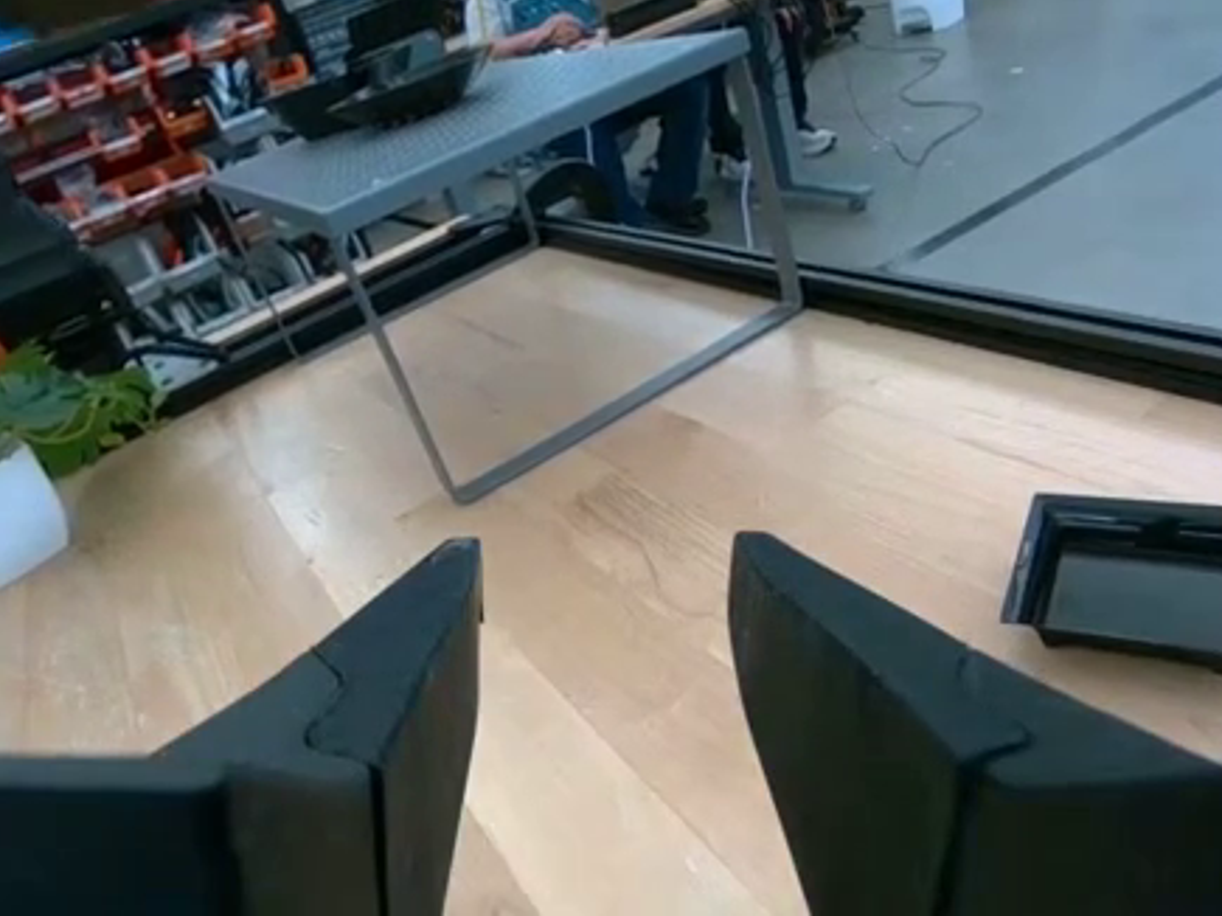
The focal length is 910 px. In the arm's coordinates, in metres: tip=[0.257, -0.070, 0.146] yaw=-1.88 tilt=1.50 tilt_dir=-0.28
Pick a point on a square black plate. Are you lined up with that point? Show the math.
Square black plate: pixel (1144, 577)
Spot straight below the gripper: below the image
Error right in the image ≈ 0.134 m
Error up in the image ≈ 0.131 m
Image right, in the arm's axes = (cos(yaw), sin(yaw)) = (cos(-1.88), sin(-1.88)) = (-0.304, -0.953)
Image up, in the arm's axes = (-sin(yaw), cos(yaw)) = (0.953, -0.304)
Move = error right × image right + error up × image up = 0.134 × (-0.304, -0.953) + 0.131 × (0.953, -0.304) = (0.084, -0.168) m
New position = tip + move = (0.257, -0.070) + (0.084, -0.168) = (0.341, -0.238) m
Length of the move = √(0.084² + (-0.168)²) = 0.188 m
Lined up (within 0.02 m)? 0.188 ≥ 0.02, so no
